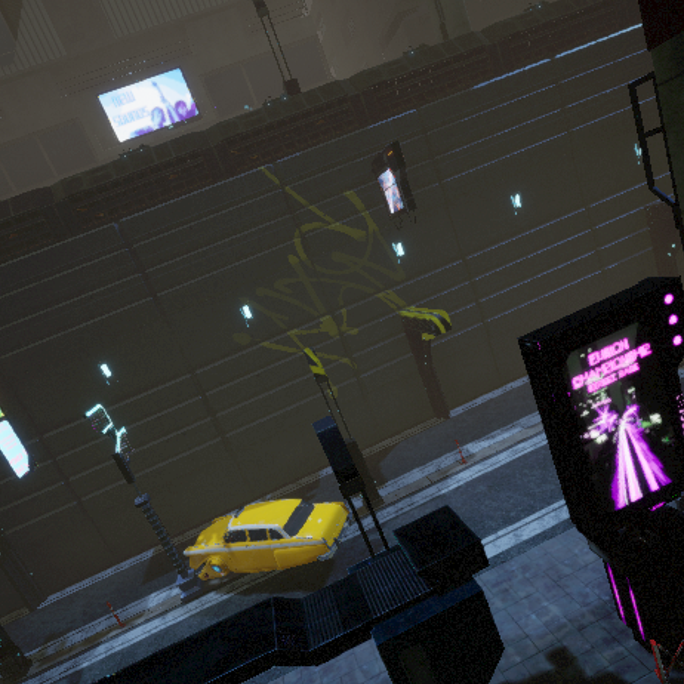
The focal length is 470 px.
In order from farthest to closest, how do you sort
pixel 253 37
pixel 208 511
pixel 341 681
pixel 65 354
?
pixel 253 37 > pixel 208 511 > pixel 65 354 > pixel 341 681

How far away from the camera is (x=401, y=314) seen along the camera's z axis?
766 inches

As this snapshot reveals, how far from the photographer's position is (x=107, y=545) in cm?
1858

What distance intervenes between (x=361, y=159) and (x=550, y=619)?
16.2m

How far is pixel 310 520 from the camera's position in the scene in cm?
1271

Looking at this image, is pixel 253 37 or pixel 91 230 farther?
pixel 253 37

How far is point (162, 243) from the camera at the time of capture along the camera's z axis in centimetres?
1763

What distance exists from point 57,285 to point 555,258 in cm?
1980

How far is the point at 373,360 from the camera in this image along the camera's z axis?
19.7 m

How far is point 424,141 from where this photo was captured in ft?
63.0

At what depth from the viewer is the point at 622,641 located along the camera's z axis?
801 centimetres

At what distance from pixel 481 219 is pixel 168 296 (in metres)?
13.0

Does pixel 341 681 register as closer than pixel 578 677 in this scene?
No

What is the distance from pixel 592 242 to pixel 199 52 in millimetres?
26094

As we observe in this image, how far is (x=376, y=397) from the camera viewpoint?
20.1 metres

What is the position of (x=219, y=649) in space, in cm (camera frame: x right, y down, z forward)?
(-169, 424, 619)

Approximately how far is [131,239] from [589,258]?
18.9 meters

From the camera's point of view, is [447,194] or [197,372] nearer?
[197,372]

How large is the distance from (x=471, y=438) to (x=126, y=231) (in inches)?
576

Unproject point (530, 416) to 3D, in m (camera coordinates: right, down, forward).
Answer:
(7.00, 2.83, 17.36)

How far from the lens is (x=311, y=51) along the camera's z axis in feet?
107

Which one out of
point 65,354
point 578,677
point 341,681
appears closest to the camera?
point 578,677

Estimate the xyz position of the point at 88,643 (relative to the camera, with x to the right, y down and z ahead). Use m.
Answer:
(-7.89, 9.38, 13.97)
